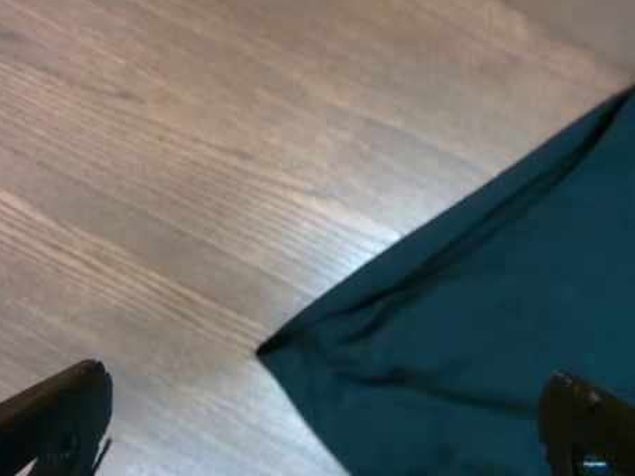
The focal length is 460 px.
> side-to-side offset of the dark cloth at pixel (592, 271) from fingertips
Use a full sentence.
Seen from the wrist camera, the dark cloth at pixel (592, 271) is offset from the fingertips by 0.241 m right.
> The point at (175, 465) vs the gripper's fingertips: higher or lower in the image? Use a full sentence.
The point at (175, 465) is lower in the image.
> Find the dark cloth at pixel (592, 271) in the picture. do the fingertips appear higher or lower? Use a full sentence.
In the picture, the fingertips appear lower than the dark cloth at pixel (592, 271).
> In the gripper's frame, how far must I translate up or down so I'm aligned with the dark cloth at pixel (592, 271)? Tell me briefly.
The gripper should go 0.146 m down.
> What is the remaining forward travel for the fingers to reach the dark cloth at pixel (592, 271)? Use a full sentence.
Measured along the approach axis, the fingertips are short of the dark cloth at pixel (592, 271) by 0.281 m.
